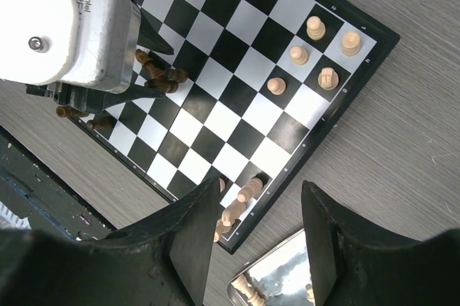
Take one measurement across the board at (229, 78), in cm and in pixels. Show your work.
Actual span ≈ 22.6 cm
Edge pixels: (148, 17), (317, 146)
Apparent span = sqrt((317 - 148)^2 + (146 - 17)^2) = 213 px
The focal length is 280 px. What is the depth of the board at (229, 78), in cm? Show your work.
Distance = focal length * actual span / apparent span = 280 * 22.6 / 213 = 29.7 cm
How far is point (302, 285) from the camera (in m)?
0.319
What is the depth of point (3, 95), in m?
0.402
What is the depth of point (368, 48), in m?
0.242
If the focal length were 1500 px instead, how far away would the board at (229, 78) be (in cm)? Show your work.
Distance = focal length * actual span / apparent span = 1500 * 22.6 / 213 = 159.2 cm
